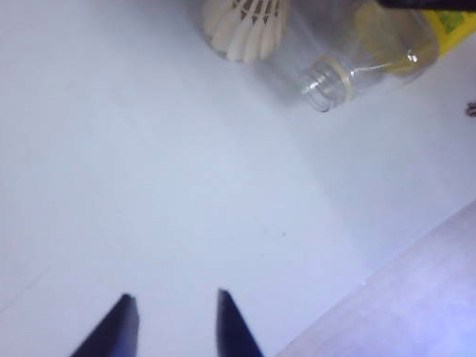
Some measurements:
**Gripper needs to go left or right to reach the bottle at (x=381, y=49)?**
Right.

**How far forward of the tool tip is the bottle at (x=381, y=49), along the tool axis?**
182 millimetres.

